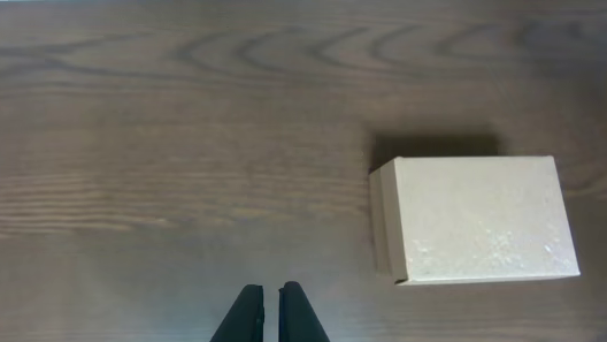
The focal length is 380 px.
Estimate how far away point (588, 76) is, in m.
0.580
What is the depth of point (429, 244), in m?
0.401
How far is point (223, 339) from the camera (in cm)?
6.6
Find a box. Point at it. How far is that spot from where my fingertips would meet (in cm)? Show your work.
Where the fingertips would meet: pixel (265, 303), depth ≈ 9.5 cm
Box: pixel (470, 227), depth ≈ 41.0 cm
Forward = object depth − fingertip depth = 41.0 − 9.5 = 31.5 cm
Right of the fingertips ≈ 22.3 cm
Down from the fingertips ≈ 2.8 cm
Total distance = √(forward² + right² + down²) = √(31.5² + 22.3² + 2.8²) = 38.7 cm
